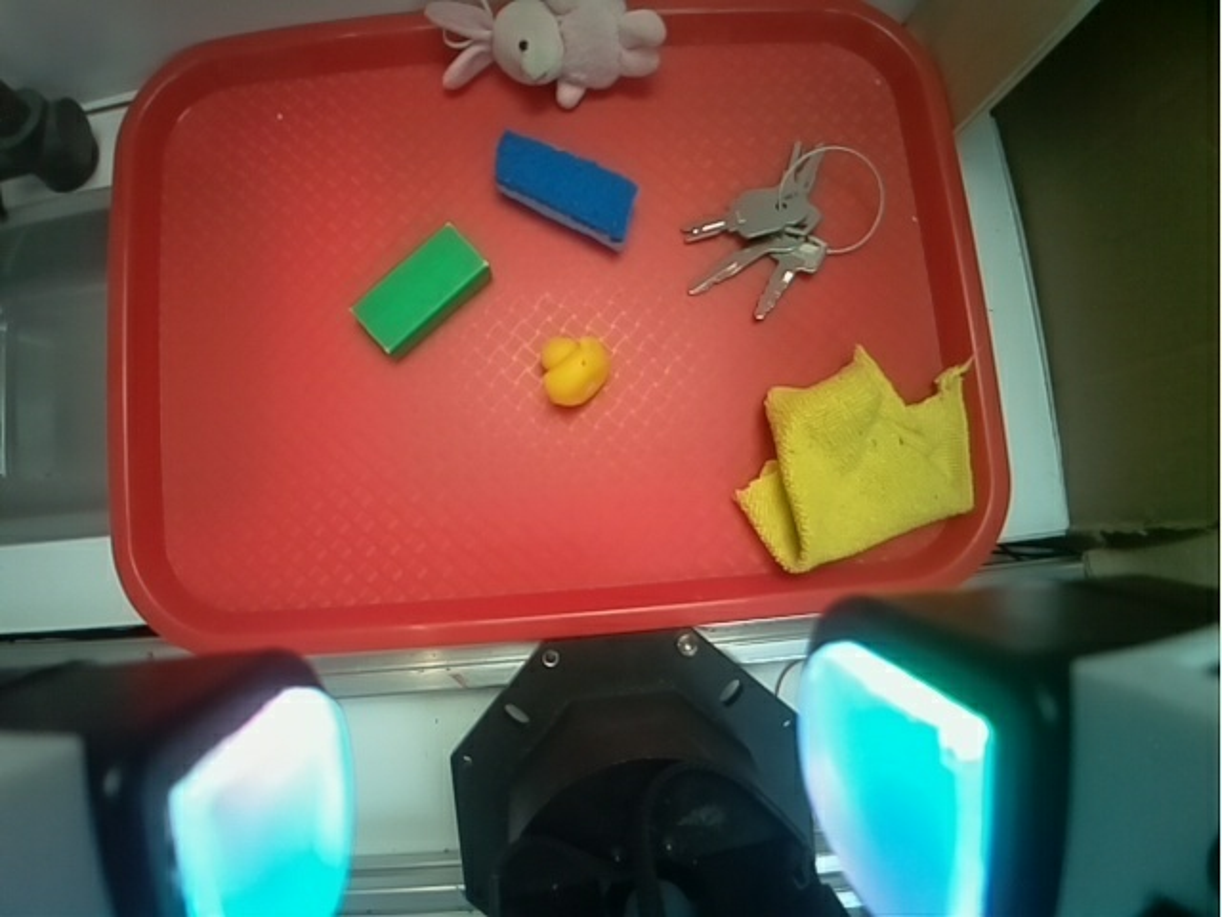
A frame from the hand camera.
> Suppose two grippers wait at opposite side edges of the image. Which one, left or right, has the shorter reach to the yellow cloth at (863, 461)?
Right
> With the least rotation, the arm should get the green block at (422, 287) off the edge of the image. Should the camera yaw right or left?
Right
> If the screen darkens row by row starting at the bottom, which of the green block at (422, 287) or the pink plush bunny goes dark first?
The green block
